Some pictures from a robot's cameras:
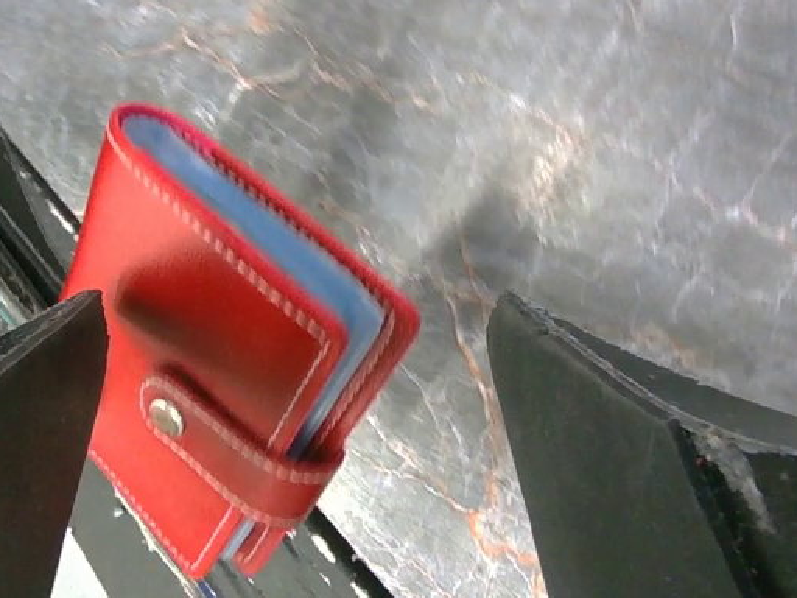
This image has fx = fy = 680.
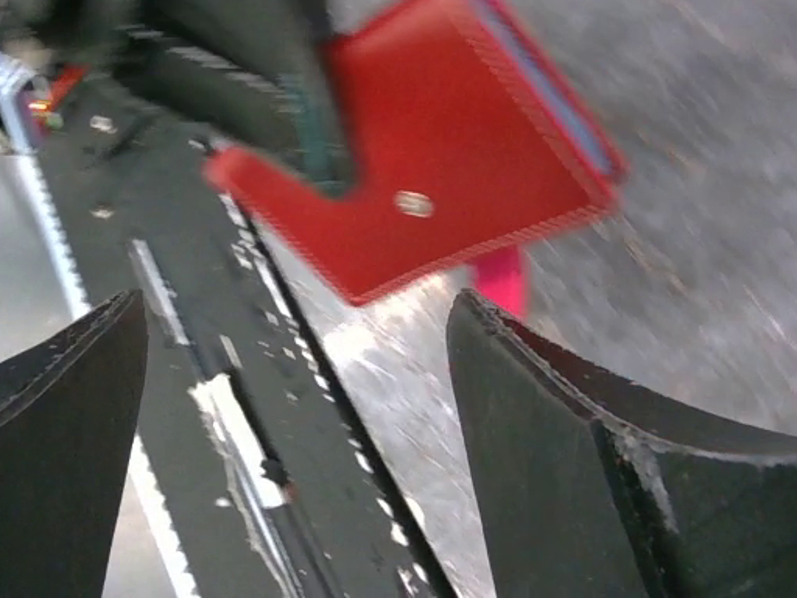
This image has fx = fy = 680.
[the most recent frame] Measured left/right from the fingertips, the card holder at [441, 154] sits 0.039 m right.
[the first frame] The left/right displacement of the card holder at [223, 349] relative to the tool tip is 0.015 m left.
